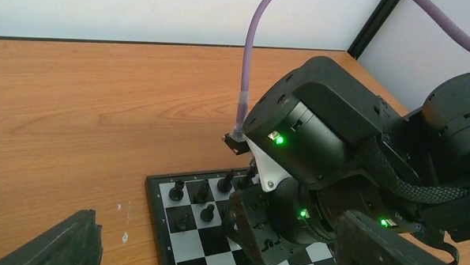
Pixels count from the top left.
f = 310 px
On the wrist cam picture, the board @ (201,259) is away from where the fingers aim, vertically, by eight inches down.
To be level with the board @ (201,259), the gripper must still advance six inches.
